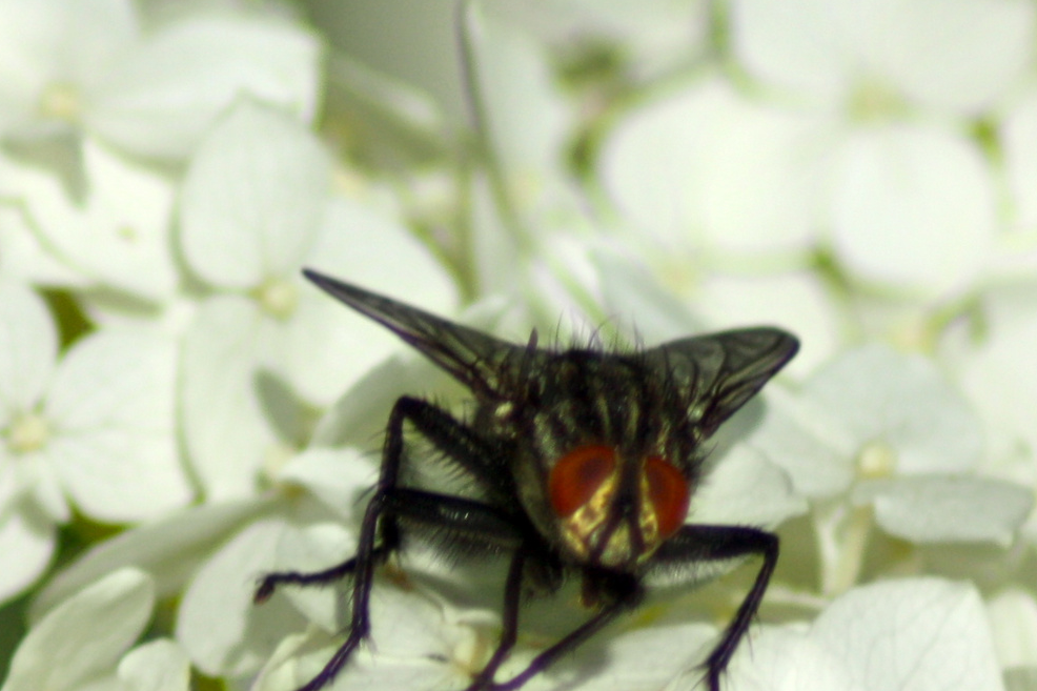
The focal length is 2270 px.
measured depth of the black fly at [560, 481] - 56mm
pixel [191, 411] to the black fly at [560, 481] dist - 13mm
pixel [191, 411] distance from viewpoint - 64mm
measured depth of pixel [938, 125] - 81mm
